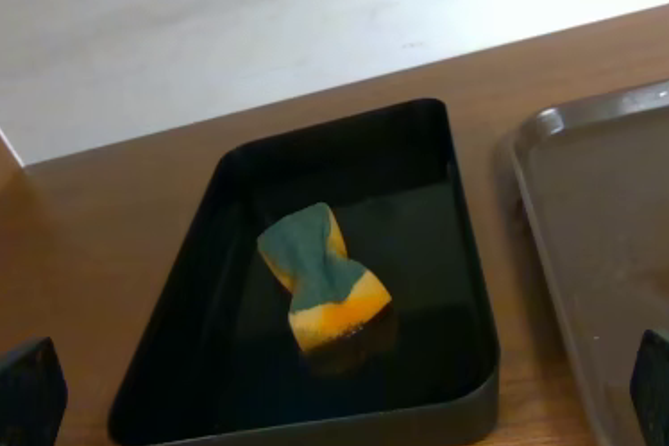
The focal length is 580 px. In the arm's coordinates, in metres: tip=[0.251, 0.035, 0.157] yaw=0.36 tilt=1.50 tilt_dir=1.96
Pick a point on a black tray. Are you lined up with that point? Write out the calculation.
Black tray: at (226, 409)
Going straight down, the gripper lands: below the image
Gap right in the image ~ -0.124 m
Gap up in the image ~ 0.137 m
Image right, in the arm's axes = (cos(yaw), sin(yaw)) = (cos(0.36), sin(0.36)) = (0.936, 0.352)
Image up, in the arm's axes = (-sin(yaw), cos(yaw)) = (-0.352, 0.936)
Move = gap right * image right + gap up * image up = -0.124 * (0.936, 0.352) + 0.137 * (-0.352, 0.936) = (-0.164, 0.085) m
Target = tip + move = (0.251, 0.035) + (-0.164, 0.085) = (0.087, 0.120) m
Distance to move = sqrt((-0.164)**2 + 0.085**2) = 0.185 m
Lined up (within 0.02 m)? 0.185 >= 0.02, so no
